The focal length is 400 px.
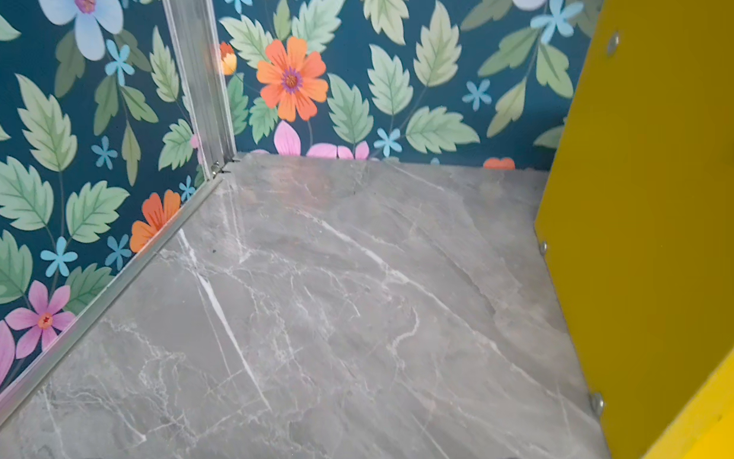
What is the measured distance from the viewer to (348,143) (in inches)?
19.76

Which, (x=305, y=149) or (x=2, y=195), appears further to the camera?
(x=305, y=149)

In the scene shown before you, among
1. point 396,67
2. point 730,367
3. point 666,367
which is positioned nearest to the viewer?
point 730,367

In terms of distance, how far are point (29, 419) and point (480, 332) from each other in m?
0.28

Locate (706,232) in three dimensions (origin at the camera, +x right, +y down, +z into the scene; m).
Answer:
(0.119, 0.002, 0.165)

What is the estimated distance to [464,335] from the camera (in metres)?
0.26

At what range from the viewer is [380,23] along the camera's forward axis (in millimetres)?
432

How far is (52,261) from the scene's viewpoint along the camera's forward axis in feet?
0.99

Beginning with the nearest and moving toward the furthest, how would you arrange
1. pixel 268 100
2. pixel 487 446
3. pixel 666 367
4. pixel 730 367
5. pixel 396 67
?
pixel 730 367 → pixel 666 367 → pixel 487 446 → pixel 396 67 → pixel 268 100

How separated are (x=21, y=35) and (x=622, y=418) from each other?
0.44 m

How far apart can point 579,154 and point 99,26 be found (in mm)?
401

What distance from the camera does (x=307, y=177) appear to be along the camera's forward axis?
43.1cm

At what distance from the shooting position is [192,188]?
50.0cm

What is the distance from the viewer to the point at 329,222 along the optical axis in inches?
14.32

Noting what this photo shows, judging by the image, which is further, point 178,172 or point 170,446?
point 178,172

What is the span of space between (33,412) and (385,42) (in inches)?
16.86

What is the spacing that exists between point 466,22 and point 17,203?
1.406ft

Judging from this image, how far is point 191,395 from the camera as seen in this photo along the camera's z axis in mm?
217

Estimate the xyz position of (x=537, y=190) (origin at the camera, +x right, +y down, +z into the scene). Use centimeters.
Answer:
(15.7, -3.3, 41.2)

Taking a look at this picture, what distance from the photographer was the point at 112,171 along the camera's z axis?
0.36 m

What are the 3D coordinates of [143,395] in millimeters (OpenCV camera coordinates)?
(-134, 93, 214)

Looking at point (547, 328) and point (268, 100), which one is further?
point (268, 100)

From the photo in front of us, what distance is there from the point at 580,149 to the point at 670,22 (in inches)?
3.55
